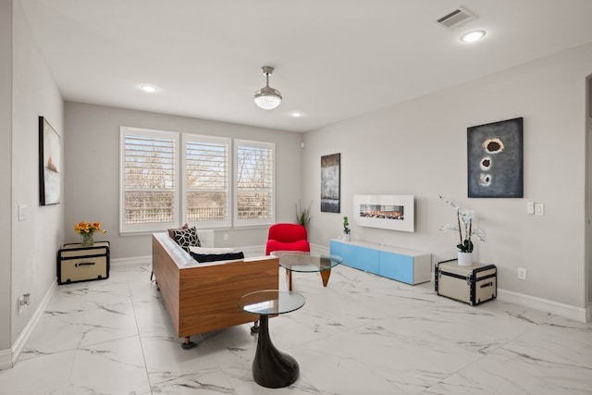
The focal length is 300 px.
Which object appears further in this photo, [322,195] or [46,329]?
[322,195]

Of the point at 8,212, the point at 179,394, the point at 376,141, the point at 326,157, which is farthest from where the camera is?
the point at 326,157

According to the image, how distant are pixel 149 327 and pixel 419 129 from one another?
4.15 meters

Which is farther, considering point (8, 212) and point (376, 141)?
point (376, 141)

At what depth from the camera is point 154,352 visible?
2326 mm

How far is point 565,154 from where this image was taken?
3.03 meters

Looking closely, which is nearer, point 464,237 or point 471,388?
point 471,388

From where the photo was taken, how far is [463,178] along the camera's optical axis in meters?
3.87

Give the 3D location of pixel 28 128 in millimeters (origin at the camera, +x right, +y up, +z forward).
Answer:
(-2310, 599, 2625)

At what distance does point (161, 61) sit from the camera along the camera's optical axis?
3285 mm

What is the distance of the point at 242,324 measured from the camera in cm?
260

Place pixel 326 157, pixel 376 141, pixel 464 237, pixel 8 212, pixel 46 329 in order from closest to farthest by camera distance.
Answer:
1. pixel 8 212
2. pixel 46 329
3. pixel 464 237
4. pixel 376 141
5. pixel 326 157

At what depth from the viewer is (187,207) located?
559 cm

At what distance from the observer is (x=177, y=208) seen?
5484 millimetres

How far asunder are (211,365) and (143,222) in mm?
3746

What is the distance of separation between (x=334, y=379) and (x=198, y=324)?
3.48 feet

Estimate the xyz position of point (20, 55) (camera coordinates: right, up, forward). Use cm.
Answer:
(-216, 111, 239)

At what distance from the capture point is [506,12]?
7.86 ft

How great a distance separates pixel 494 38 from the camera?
279cm

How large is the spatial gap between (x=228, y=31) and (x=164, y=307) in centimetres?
282

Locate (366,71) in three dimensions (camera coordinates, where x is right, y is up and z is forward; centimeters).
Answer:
(82, 146, 354)

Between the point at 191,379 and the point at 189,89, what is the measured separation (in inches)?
137

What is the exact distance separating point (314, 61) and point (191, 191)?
3.45 metres
